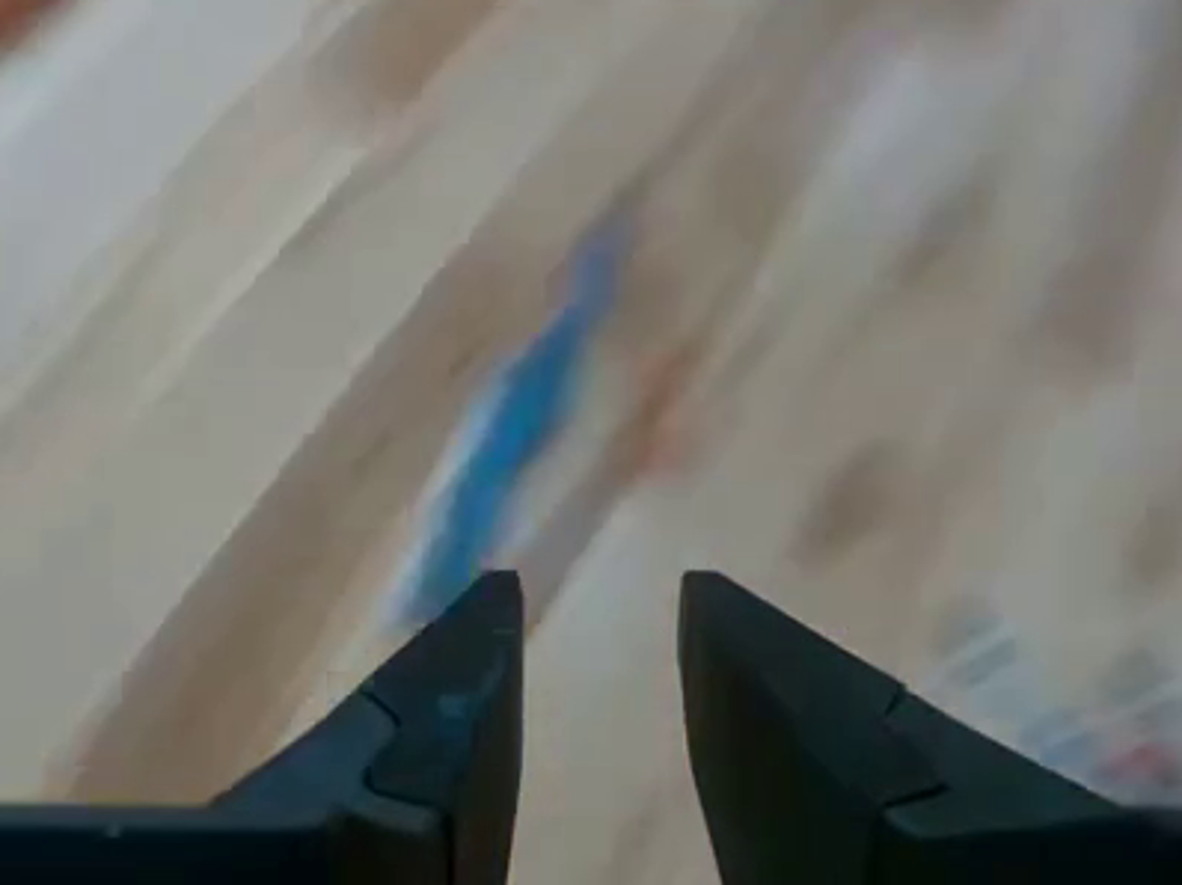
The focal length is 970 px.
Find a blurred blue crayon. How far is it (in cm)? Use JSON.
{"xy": [512, 452], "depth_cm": 29.5}
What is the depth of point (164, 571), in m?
0.266
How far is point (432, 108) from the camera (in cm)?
32.9
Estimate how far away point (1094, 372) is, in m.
0.349
